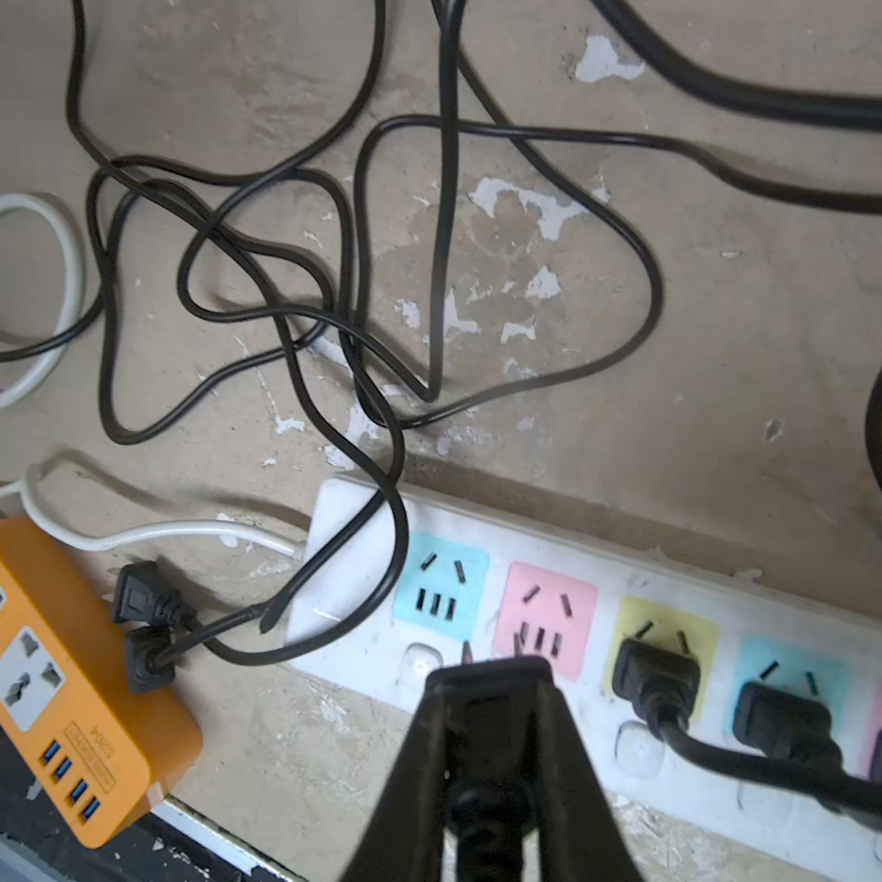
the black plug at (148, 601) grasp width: 31 mm
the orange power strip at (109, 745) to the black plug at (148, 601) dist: 58 mm
